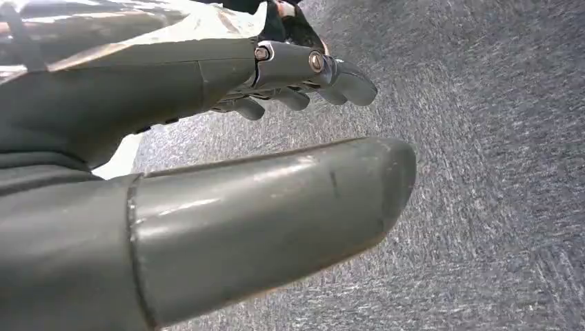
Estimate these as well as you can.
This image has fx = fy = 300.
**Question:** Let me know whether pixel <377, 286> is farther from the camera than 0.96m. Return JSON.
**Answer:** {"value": false}

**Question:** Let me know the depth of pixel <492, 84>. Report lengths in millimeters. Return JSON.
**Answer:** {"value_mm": 779}

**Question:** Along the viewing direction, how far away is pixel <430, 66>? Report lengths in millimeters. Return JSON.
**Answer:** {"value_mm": 905}

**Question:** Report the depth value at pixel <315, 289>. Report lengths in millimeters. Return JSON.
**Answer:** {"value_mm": 777}

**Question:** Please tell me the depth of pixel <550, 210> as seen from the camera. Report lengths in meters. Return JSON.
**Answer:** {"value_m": 0.600}

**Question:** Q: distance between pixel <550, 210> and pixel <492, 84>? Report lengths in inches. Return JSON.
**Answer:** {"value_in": 14.1}

